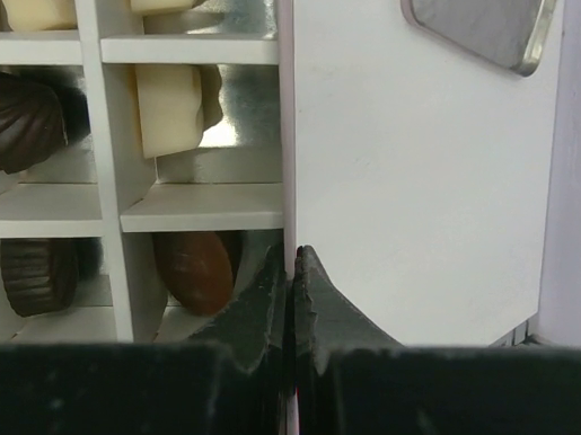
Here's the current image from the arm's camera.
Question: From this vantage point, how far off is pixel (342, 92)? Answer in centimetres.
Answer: Roughly 34.1 centimetres.

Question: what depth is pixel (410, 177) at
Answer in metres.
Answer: Estimated at 0.404 metres.

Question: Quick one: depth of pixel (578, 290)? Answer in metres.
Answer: Around 0.581 metres.

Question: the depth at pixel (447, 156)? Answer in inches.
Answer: Looks like 16.7 inches.

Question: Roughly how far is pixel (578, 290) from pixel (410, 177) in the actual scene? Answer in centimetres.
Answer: It's about 32.7 centimetres.

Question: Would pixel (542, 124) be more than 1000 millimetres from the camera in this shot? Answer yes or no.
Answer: no

